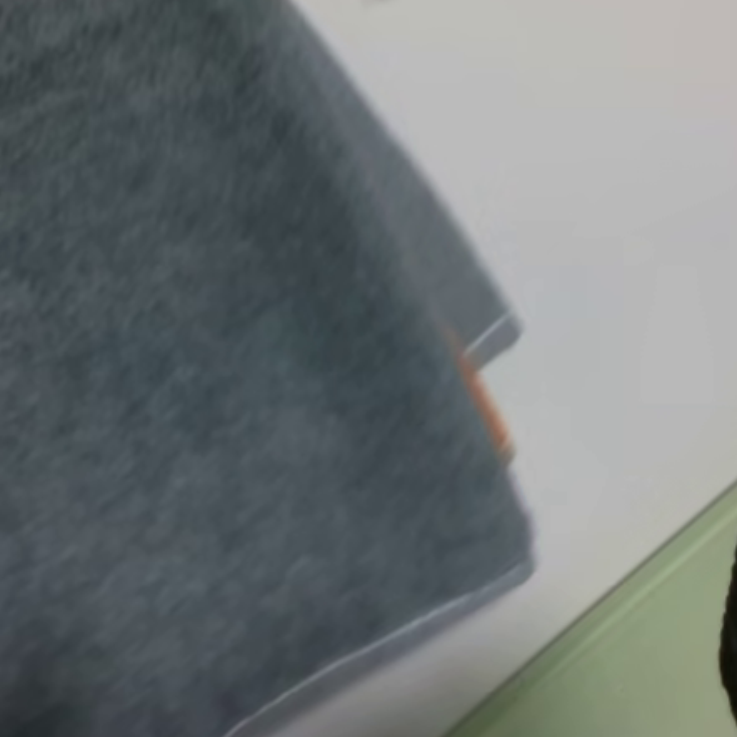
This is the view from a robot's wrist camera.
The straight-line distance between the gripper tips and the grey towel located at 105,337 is 10.2 centimetres.
